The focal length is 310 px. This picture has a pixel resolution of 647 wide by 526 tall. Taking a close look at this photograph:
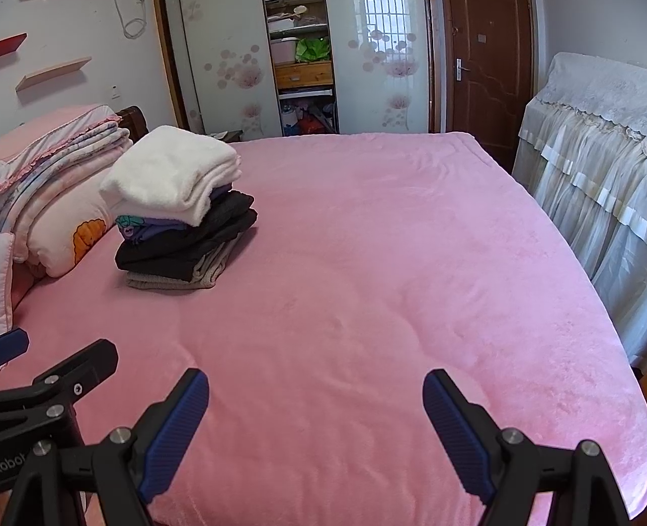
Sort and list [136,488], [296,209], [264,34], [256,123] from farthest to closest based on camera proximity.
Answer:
1. [256,123]
2. [264,34]
3. [296,209]
4. [136,488]

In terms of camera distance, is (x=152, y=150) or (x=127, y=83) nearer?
(x=152, y=150)

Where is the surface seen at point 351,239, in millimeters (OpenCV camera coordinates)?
(58, -47, 621)

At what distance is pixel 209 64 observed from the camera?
77.18 inches

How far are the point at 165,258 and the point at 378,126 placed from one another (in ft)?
6.751

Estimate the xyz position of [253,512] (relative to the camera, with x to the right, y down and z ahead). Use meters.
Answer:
(-0.068, 0.245, 0.223)

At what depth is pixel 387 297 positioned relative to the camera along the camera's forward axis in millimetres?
464

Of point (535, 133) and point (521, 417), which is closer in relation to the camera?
point (521, 417)

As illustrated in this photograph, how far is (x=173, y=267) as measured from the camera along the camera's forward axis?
51.8cm

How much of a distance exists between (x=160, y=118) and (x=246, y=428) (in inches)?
99.67

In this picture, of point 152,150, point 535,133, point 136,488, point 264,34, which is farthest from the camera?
point 264,34

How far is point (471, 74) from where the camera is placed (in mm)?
2219

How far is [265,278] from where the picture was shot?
0.538 meters

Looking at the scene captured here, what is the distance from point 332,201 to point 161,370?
0.582m

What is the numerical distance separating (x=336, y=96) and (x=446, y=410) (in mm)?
2367

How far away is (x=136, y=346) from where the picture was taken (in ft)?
1.419

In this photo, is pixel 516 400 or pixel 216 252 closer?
pixel 516 400

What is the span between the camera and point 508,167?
2.638m

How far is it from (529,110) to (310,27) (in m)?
1.682

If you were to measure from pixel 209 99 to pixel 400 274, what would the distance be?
7.875 ft

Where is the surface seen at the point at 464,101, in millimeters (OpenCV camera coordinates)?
(1325, -1547, 2397)

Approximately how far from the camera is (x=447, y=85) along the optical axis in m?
2.328

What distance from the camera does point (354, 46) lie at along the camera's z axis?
179.5cm
